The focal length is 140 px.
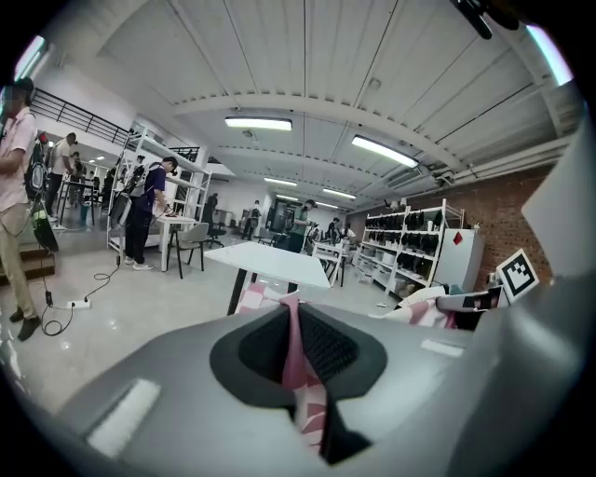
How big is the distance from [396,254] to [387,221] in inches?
38.12

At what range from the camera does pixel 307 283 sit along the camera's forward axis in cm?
65.4

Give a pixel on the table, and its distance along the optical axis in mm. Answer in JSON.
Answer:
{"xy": [265, 259], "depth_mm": 890}

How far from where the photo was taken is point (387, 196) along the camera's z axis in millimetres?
4502

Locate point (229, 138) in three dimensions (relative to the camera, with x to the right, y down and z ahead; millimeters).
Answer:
(-1701, -2575, 3102)

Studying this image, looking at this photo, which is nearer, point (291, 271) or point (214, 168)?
point (291, 271)

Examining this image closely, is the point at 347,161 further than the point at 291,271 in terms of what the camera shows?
Yes

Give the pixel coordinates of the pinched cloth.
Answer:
(295, 360)

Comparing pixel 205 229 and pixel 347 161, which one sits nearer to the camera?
pixel 205 229

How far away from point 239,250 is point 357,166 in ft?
12.189

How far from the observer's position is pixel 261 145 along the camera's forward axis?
3.372 meters

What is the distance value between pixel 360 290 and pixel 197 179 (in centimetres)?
490.2

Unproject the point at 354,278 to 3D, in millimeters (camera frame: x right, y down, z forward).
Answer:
(1676, 1197, 3566)

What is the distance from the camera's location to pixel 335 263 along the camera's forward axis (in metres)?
2.889

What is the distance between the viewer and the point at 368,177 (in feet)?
11.657

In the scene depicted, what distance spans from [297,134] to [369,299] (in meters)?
3.673

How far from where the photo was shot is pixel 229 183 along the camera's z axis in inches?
202.06

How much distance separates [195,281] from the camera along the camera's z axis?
1665mm

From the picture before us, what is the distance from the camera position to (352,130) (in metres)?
2.087
